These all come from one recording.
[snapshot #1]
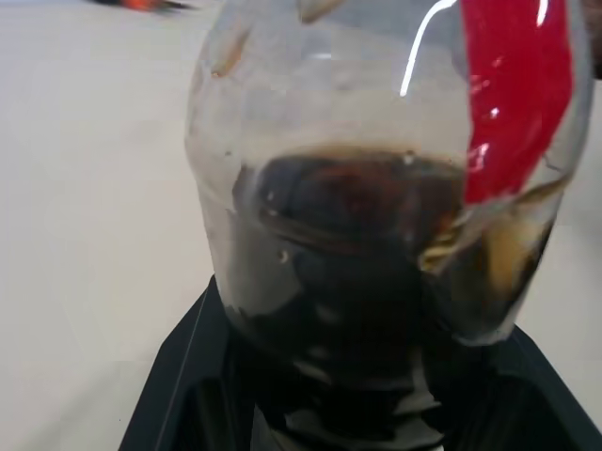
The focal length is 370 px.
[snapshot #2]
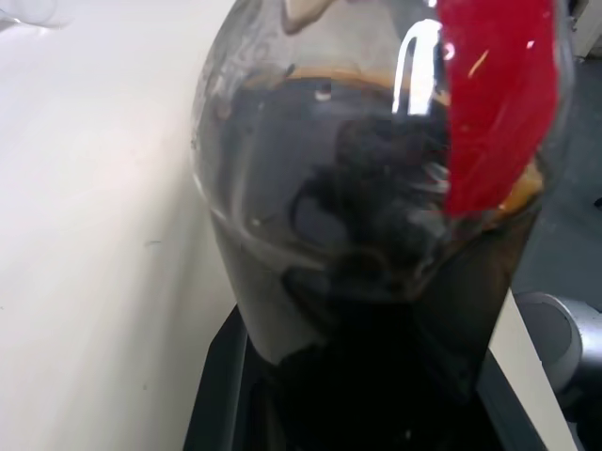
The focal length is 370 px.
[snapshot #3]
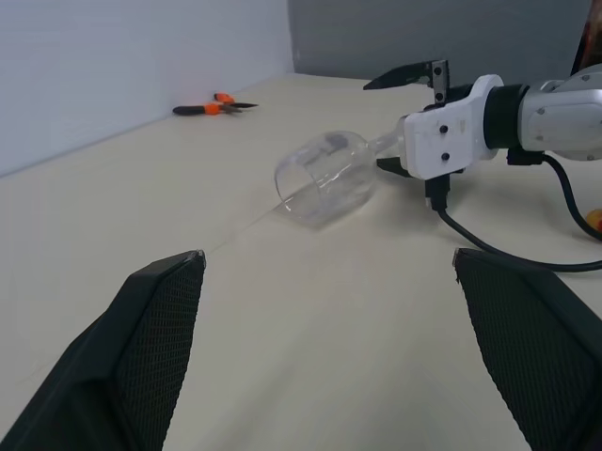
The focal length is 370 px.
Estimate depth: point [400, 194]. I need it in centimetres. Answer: 36.8 centimeters
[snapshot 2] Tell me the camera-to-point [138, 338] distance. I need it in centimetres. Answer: 13.2 centimeters
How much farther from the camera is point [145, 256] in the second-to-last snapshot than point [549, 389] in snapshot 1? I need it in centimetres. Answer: 9.0 centimeters
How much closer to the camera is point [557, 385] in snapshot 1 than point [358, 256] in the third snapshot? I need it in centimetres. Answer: 23.1 centimeters
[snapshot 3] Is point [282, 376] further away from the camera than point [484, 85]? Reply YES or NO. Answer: NO
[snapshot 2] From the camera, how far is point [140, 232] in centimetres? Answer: 16.2 centimeters
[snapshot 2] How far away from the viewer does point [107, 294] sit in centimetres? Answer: 14.1 centimeters
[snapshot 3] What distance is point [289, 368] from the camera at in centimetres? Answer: 21.5 centimeters
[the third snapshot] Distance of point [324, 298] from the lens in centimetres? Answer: 26.0 centimeters
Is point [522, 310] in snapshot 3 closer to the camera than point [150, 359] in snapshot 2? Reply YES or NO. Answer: YES
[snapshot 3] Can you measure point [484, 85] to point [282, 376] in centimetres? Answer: 24.4 centimeters
